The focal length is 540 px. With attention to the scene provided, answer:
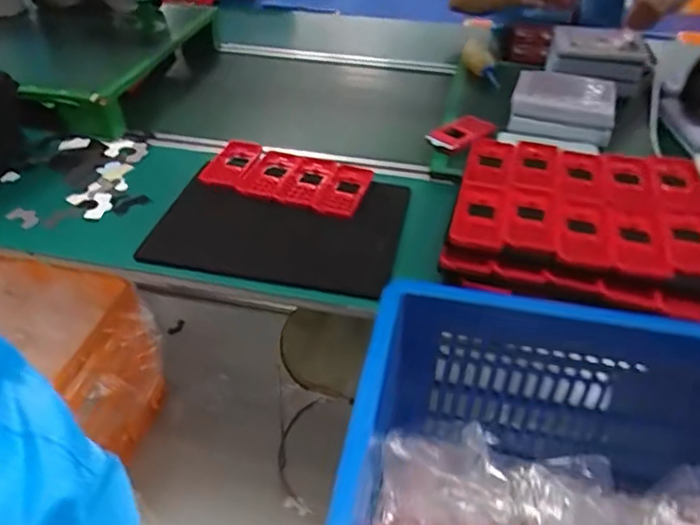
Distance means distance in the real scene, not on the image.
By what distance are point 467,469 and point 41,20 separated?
133.9 centimetres

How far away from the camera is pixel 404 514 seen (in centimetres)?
73.1

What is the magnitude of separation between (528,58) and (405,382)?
2.776 ft

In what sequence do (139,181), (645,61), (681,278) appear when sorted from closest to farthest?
(681,278), (139,181), (645,61)

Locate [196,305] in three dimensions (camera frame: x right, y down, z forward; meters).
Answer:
(-0.429, 0.120, 1.511)

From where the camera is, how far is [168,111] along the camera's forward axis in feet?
4.46

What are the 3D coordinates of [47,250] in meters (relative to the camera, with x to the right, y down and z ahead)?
(-0.429, -0.017, 0.767)

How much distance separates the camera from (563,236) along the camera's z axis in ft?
2.22

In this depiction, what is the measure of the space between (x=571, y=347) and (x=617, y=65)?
60.3 centimetres

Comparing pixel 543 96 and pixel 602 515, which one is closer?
pixel 602 515

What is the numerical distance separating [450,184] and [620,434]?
0.42 meters

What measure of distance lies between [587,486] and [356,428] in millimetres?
313

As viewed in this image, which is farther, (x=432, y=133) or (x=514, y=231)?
(x=432, y=133)

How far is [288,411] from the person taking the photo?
4.552 feet

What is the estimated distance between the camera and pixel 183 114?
136.1 centimetres

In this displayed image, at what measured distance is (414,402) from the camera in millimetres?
737

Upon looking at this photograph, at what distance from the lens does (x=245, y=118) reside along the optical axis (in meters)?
1.36

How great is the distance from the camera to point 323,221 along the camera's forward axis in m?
0.80

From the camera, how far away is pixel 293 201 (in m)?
0.82

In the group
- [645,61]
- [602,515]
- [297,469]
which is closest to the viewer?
[602,515]

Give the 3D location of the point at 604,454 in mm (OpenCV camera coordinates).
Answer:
(329, 248, 700)

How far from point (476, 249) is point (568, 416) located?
0.25 m

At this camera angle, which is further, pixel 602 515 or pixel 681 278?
pixel 602 515
